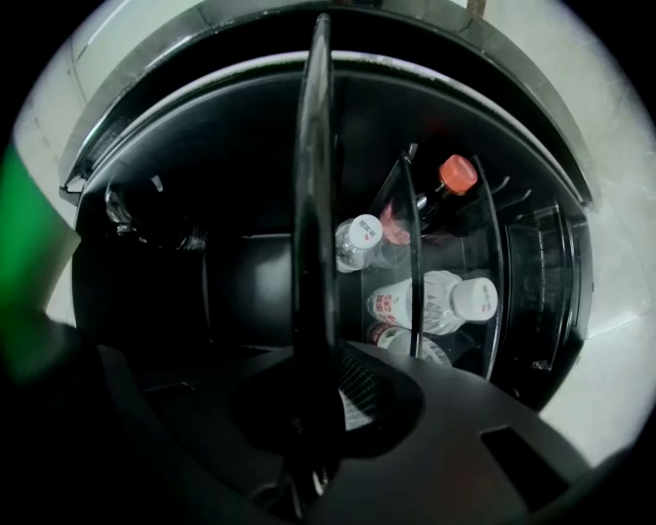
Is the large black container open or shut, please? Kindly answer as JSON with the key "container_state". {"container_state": "open"}
Measure how much further back the spot at (378, 135) is relative to the point near (314, 204). Use m. 0.027 m
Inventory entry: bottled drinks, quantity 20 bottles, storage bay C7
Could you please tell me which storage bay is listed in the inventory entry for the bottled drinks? The bottled drinks are listed in storage bay C7.
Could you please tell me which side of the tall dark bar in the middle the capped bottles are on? To its right
How far is the red cap near (455, 173) from where the picture was taken? Use m. 0.084 m
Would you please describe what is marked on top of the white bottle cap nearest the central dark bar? It has small printed characters on it.
